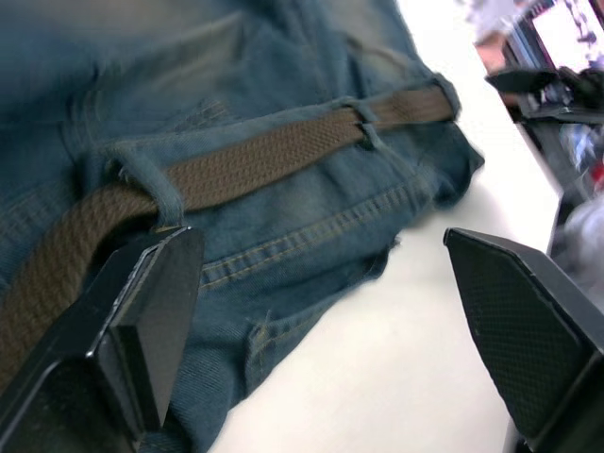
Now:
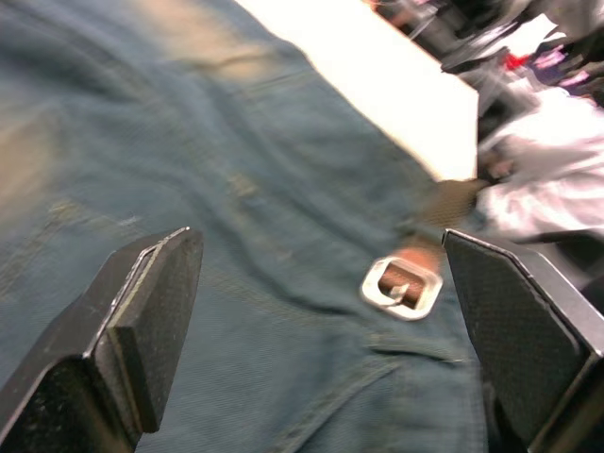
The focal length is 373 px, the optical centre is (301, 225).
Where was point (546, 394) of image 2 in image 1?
on the gripper
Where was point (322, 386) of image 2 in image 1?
hidden
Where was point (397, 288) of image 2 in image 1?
hidden
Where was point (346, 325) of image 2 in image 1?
hidden
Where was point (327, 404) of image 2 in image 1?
hidden
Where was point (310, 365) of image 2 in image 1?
hidden
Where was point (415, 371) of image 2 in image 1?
hidden
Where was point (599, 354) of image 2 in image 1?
on the gripper
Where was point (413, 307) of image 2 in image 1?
hidden
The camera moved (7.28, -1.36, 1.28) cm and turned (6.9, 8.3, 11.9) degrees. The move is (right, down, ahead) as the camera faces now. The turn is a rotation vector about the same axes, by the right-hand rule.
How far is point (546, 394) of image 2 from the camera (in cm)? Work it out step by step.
Match in image 1: it moves with the camera, so can't triangulate
Depth by eye ≈ 6.3 cm
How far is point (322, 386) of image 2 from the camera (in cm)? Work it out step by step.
Match in image 1: hidden, so can't triangulate
Depth by eye ≈ 19.2 cm
